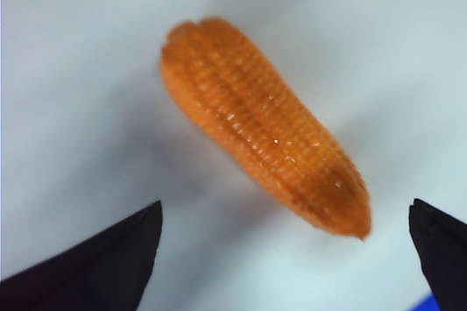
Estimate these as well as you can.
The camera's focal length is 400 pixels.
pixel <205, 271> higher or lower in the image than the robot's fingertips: lower
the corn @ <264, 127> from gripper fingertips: 61 mm
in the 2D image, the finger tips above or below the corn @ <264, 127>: below
